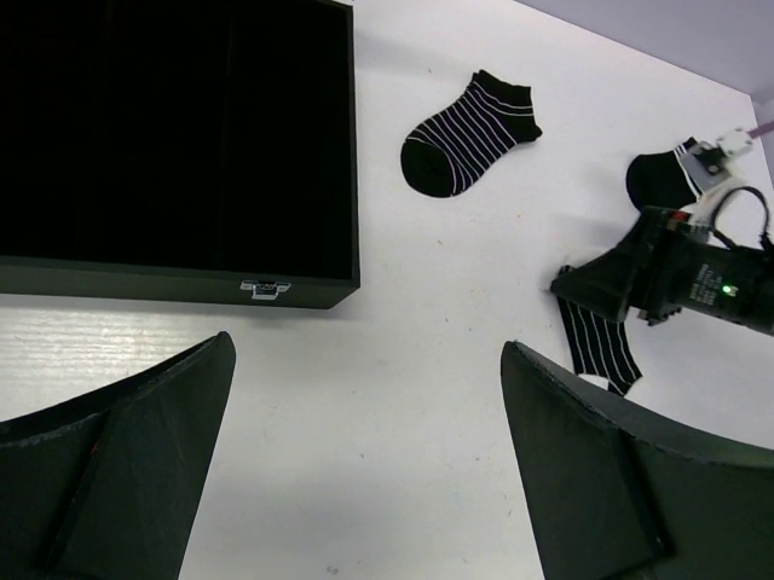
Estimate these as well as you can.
If this photo were mirrored horizontally, on which side of the latch at (264,290) would the gripper appear, left or right?
left
In a re-render with exponential distance fog, which would show weaker contrast, the black striped sock at (598,341) or the latch at (264,290)?
the black striped sock
If a vertical line swept across the image from right to left, which would it hit last: the latch at (264,290) or the black striped sock at (598,341)?
the latch
A shout from the camera bounces off each object. Which of the latch at (264,290) or the black striped sock at (598,341) sends its echo back slower?
the black striped sock
Where should a robot be, left or right of the black striped sock at (598,341), to push it away from the side edge of the picture it's nearest?
right
